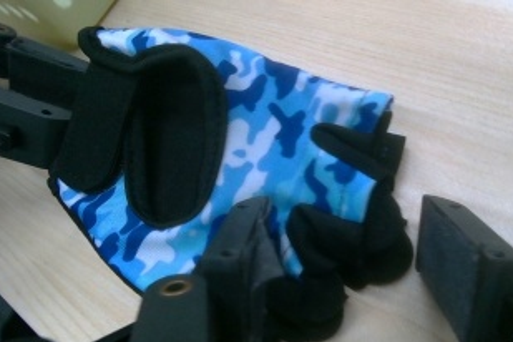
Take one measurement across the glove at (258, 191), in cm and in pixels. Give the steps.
Actual size ≈ 12.5 cm
Endpoints: (68, 128), (409, 241)
Apparent size = √((409 - 68)² + (241 - 128)²) = 359 px
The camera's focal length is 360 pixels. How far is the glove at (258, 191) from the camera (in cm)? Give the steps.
Depth = focal length · actual size / apparent size = 360 · 12.5 / 359 = 12.5 cm
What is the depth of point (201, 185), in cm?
12.6
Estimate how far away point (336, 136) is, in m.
0.118
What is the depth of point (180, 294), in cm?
6.5
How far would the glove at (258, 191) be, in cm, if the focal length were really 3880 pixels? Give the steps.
Depth = focal length · actual size / apparent size = 3880 · 12.5 / 359 = 135.1 cm
